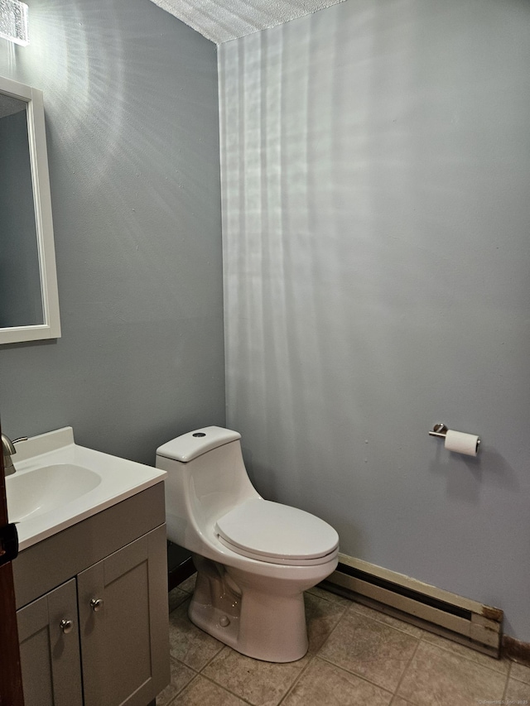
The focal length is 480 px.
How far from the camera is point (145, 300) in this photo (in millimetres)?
1877

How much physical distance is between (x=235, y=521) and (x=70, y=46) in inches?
67.3

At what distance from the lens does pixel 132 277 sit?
1815 millimetres

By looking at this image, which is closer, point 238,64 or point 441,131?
point 441,131

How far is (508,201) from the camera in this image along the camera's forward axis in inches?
61.9

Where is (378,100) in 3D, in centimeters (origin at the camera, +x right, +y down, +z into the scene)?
(42, -93, 177)

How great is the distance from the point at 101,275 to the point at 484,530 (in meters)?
1.65

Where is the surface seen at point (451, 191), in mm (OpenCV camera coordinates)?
(652, -563, 1673)

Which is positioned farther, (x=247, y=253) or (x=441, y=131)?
(x=247, y=253)

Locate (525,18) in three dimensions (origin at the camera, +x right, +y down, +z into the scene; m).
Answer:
(0.80, -1.03, 1.48)

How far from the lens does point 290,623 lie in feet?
5.66

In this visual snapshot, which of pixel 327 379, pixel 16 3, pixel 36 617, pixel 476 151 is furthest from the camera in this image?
pixel 327 379

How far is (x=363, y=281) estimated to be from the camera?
6.19ft

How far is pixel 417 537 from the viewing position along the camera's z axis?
1.88m

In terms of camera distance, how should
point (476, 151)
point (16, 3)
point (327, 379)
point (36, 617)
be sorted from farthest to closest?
point (327, 379) > point (476, 151) > point (16, 3) > point (36, 617)

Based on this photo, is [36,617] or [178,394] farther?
[178,394]

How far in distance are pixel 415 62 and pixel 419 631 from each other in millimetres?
2117

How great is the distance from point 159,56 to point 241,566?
1.92m

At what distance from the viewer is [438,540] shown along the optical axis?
6.03ft

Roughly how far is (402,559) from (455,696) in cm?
47

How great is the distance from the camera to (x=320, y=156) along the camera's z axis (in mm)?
1924

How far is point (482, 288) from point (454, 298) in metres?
0.10

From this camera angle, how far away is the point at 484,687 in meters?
1.60
